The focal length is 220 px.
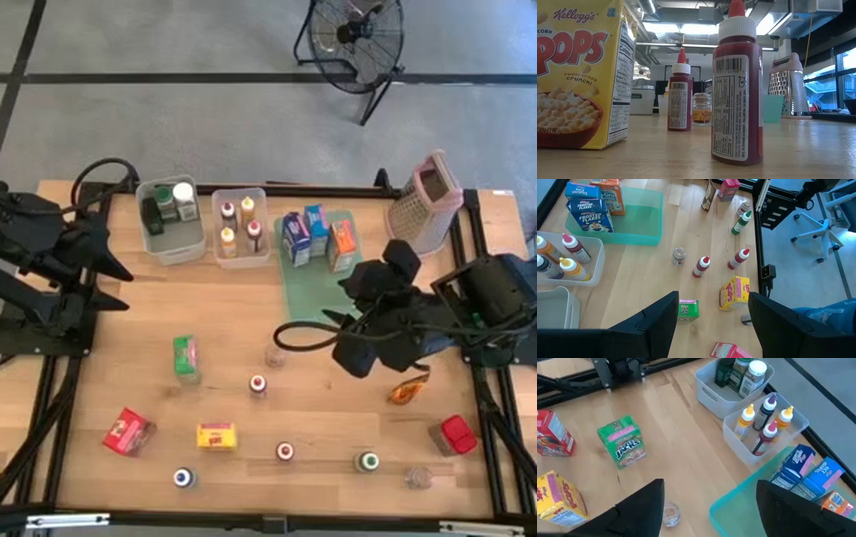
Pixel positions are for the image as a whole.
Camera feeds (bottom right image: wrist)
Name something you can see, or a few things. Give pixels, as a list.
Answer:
- small clear jar [671,514]

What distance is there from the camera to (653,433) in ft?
1.863

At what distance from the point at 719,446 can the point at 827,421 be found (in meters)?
1.533

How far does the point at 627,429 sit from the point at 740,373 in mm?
351

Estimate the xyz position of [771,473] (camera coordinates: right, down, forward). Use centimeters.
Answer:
(17.2, 6.0, 50.4)

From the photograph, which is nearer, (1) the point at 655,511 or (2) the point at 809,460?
(1) the point at 655,511

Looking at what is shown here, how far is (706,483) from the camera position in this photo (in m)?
0.510

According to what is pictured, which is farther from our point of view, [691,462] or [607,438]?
[691,462]

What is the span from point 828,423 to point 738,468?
1526 millimetres

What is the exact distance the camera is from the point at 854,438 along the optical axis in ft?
5.479

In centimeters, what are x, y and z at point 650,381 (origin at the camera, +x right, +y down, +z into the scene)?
(-13.7, -19.6, 65.9)

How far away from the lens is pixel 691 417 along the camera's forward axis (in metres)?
0.604

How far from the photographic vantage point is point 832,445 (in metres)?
1.621

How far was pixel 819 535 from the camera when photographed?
0.062 metres

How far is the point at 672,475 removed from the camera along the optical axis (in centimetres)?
51.4

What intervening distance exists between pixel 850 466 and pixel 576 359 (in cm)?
173.6

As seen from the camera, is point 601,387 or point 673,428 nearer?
point 673,428

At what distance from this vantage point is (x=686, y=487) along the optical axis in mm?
500
